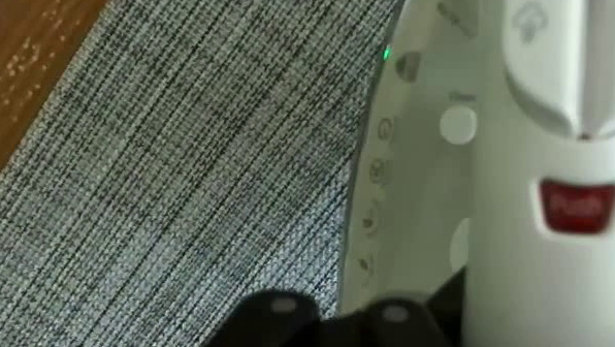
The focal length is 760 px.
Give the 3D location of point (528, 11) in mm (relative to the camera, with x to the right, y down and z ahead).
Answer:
(39, -28, 130)

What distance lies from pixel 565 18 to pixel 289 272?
194 millimetres

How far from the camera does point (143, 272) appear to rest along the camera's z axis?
313mm

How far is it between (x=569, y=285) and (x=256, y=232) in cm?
19.1

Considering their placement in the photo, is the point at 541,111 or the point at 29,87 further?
the point at 29,87

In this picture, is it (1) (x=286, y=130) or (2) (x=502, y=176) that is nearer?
(2) (x=502, y=176)

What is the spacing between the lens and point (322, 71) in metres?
0.28

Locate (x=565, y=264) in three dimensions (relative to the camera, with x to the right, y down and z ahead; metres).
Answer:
(0.043, 0.015, 0.122)

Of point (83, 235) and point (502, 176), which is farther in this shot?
point (83, 235)

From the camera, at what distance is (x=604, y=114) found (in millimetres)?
125

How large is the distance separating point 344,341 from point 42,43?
0.724 feet

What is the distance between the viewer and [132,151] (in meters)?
0.30

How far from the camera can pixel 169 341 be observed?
31.8cm

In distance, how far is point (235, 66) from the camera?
288 mm

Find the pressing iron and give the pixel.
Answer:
(428,217)

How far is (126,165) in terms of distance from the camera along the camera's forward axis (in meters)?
0.30

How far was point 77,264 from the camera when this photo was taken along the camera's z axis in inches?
12.49

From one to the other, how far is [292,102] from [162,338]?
0.11m
